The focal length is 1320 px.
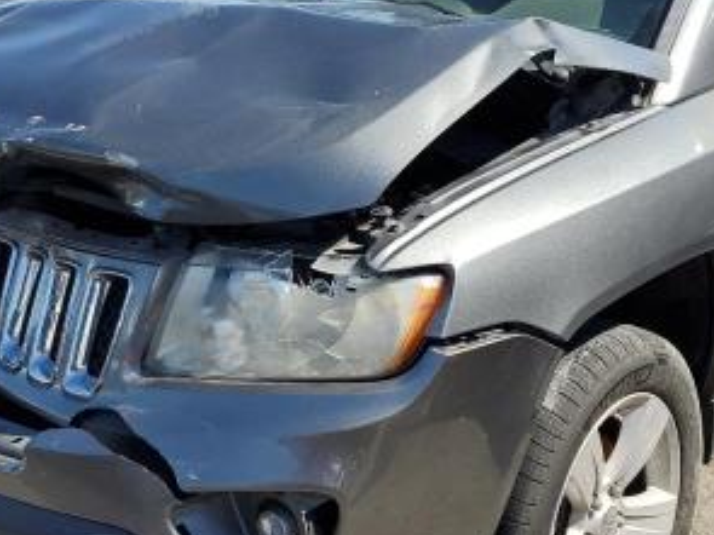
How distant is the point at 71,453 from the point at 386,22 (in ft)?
3.58

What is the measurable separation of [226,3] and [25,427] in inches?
45.2

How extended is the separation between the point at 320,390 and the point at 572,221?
60cm

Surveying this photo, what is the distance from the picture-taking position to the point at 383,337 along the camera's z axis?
7.13 ft

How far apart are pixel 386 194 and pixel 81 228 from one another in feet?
1.86

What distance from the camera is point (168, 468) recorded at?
6.98ft

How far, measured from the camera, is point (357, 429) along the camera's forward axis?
2.11 meters

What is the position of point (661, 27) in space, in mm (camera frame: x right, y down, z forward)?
(686, -539, 2965)

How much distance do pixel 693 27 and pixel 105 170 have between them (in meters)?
1.42

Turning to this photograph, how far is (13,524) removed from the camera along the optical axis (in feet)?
7.33

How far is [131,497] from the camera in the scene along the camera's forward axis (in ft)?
7.00

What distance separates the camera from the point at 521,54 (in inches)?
97.3

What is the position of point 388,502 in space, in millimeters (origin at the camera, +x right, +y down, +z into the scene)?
(51, 384, 2173)

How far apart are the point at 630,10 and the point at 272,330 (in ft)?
4.48

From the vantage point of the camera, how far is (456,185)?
2392mm

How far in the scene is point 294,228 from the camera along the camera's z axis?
2.31 m

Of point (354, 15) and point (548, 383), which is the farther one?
point (354, 15)

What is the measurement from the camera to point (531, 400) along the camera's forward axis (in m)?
2.33

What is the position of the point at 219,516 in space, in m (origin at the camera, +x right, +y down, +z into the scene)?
(-0.23, 0.41, 2.18)

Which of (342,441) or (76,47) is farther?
(76,47)

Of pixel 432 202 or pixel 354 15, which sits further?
pixel 354 15
